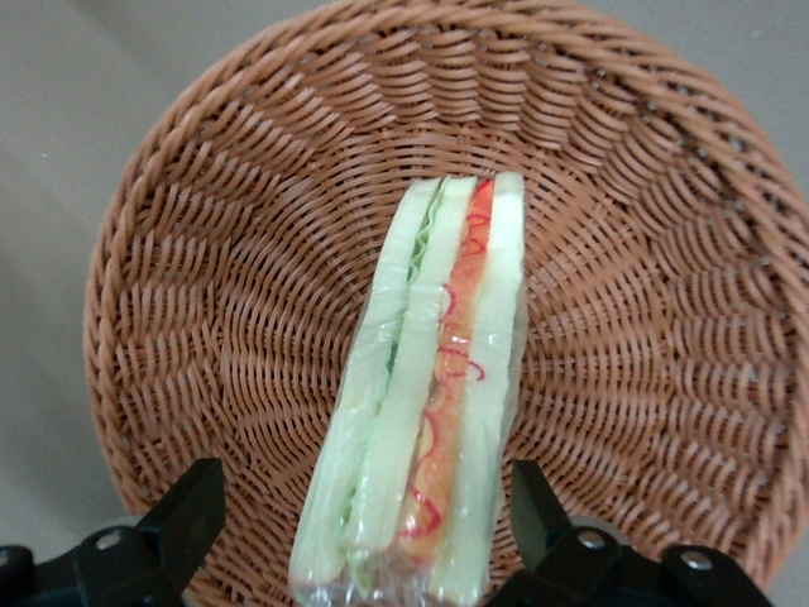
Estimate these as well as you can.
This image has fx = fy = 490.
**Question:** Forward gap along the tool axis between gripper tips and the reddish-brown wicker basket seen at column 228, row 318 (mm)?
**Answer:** 88 mm

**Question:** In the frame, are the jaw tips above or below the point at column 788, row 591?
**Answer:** above

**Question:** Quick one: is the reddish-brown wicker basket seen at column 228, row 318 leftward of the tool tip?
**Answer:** yes

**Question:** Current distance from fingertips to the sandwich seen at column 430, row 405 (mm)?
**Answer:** 39 mm

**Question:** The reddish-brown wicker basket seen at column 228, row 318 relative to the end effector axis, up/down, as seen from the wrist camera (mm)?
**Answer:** 34 mm up

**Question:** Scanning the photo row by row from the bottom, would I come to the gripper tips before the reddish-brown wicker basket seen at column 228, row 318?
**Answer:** yes

